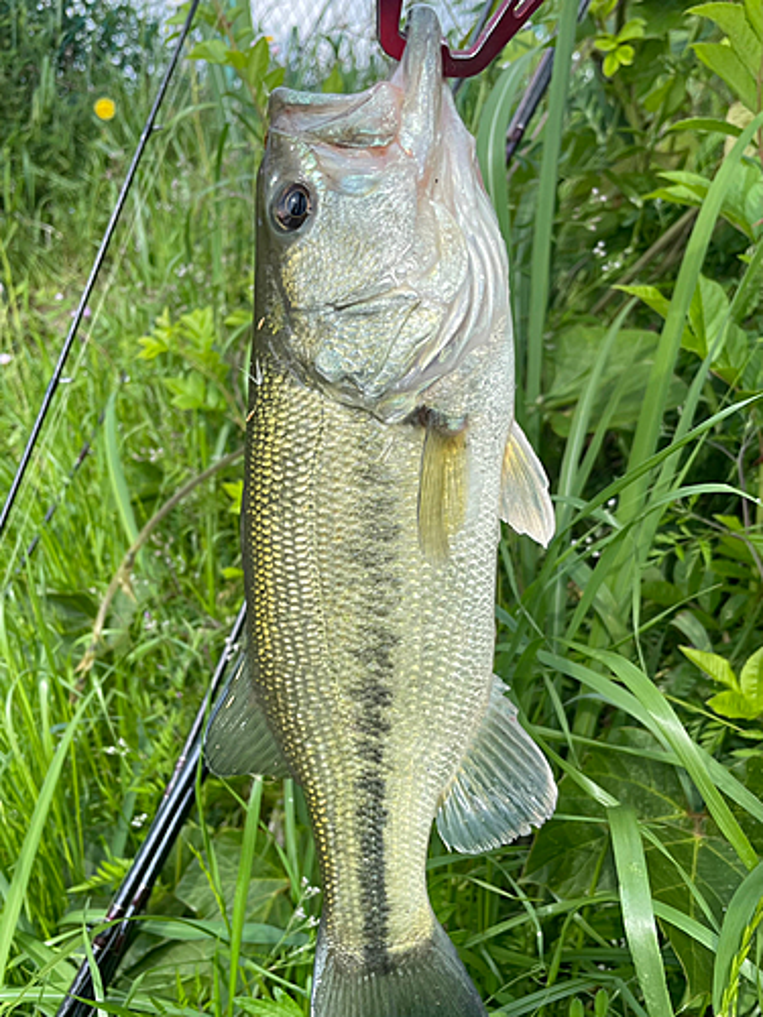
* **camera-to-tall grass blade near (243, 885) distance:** 59.1 centimetres.
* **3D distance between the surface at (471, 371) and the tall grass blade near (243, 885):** 25.2 centimetres.
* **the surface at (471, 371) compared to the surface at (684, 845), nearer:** The surface at (471, 371).
